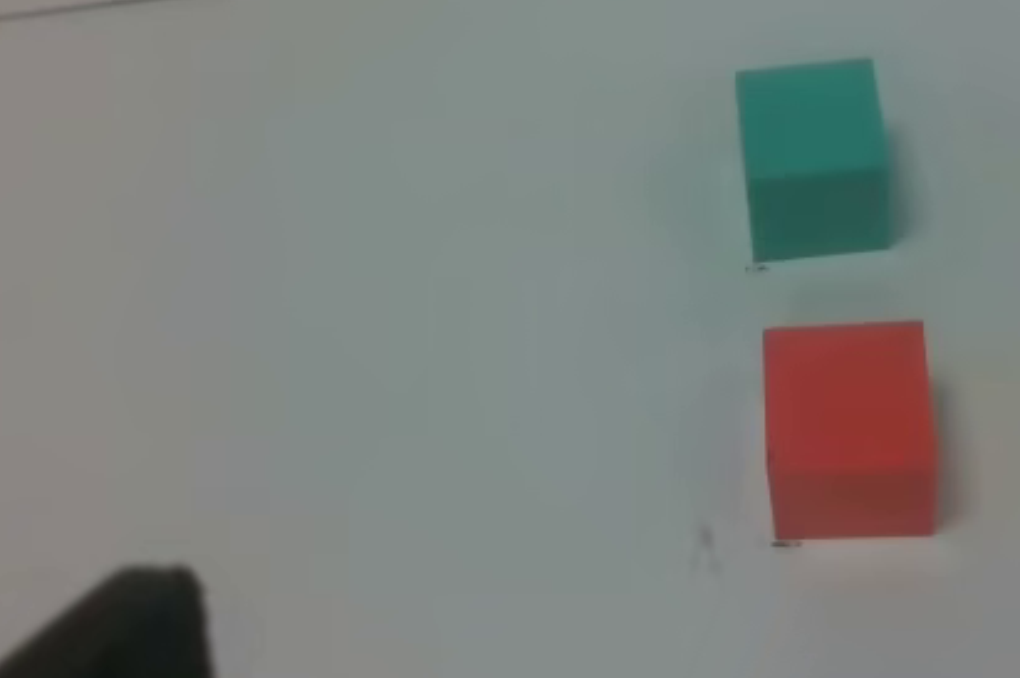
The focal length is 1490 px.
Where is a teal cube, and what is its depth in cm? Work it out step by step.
Location: (818, 164)
Edge pixels: (806, 64), (826, 253)
Span in pixels = √((826 − 806)² + (253 − 64)²) = 190 px
Physical span ≈ 5.3 cm
Distance from the camera = focal length × physical span / span in pixels = 1490 × 5.3 / 190 = 41.6 cm
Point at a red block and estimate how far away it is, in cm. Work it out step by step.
Location: (850, 416)
Edge pixels: (847, 324), (855, 536)
Span in pixels = √((855 − 847)² + (536 − 324)²) = 212 px
Physical span ≈ 5.1 cm
Distance from the camera = focal length × physical span / span in pixels = 1490 × 5.1 / 212 = 35.8 cm
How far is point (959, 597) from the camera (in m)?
0.35
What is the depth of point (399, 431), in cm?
39.9
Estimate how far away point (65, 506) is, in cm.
39.7
